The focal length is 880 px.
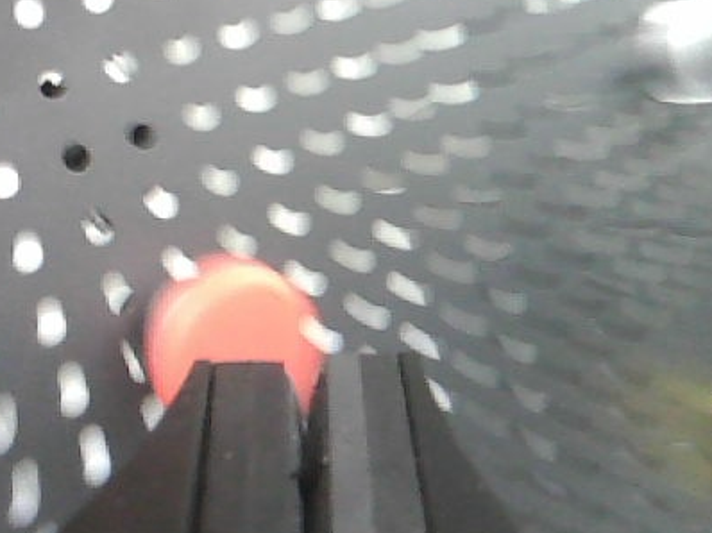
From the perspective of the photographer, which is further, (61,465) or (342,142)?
(342,142)

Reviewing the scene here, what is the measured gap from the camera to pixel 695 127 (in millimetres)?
320

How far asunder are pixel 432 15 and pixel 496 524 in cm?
17.1

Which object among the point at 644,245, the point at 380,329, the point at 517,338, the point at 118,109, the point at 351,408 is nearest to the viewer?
the point at 351,408

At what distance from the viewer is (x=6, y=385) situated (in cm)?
18.2

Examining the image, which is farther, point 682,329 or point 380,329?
point 682,329

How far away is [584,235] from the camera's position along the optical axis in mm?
288

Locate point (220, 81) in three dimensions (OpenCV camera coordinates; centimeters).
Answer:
(-3.0, -4.2, 19.5)

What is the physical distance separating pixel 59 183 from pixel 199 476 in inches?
4.25

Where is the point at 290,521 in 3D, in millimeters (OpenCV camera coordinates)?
(-6, 24, 85)

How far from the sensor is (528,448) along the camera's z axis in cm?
28.1

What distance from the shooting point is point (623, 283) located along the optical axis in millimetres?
302

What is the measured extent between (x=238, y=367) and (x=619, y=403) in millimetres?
225

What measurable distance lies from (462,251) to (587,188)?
2.28 inches

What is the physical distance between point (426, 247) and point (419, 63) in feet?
0.165

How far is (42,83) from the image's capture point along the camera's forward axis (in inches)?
6.94

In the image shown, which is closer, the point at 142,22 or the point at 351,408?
the point at 351,408

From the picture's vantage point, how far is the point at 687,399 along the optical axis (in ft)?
1.089

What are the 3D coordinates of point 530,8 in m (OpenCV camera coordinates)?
(0.050, -0.074, 0.252)

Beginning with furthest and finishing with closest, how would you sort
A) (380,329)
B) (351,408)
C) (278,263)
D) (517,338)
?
(517,338) > (380,329) > (278,263) > (351,408)

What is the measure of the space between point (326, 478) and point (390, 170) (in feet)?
0.488

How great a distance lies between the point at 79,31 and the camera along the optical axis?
0.567ft

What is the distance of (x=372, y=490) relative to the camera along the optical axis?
8.7 centimetres
